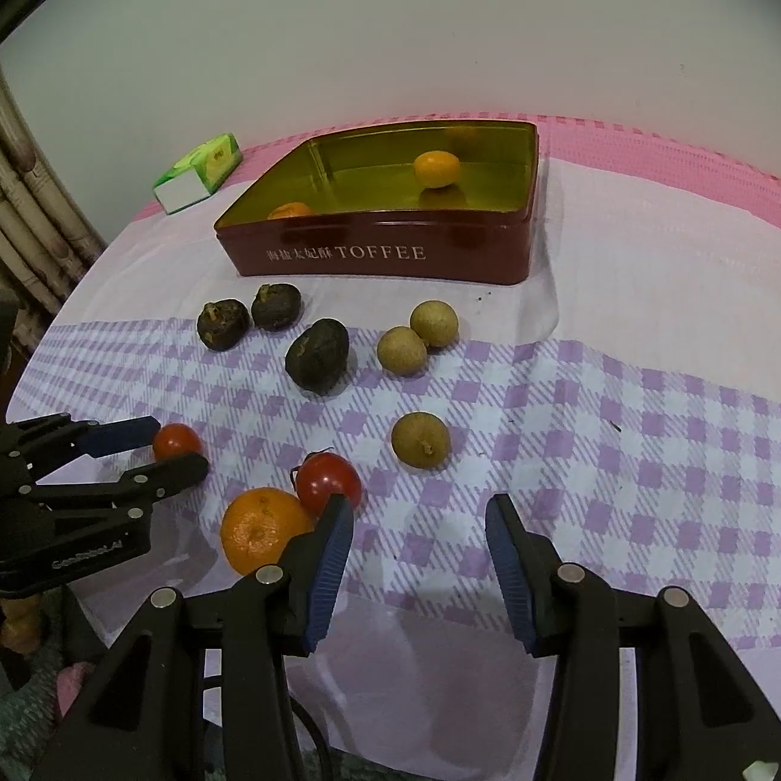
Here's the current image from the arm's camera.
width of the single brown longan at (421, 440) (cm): 2.5
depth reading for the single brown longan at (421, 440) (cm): 14.9
